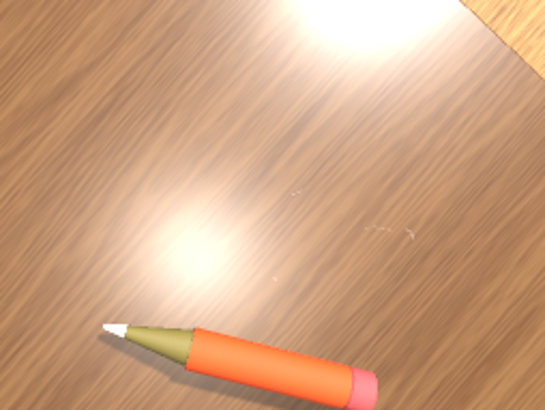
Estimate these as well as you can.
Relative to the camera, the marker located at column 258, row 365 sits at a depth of 0.20 m.
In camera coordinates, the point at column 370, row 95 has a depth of 0.23 m.
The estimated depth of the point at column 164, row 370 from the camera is 0.21 m.
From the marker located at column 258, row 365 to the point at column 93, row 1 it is 0.16 m.
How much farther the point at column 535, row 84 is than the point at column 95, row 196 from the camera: 0.03 m.
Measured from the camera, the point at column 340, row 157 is 0.22 m away.
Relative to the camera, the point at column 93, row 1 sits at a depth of 0.21 m.
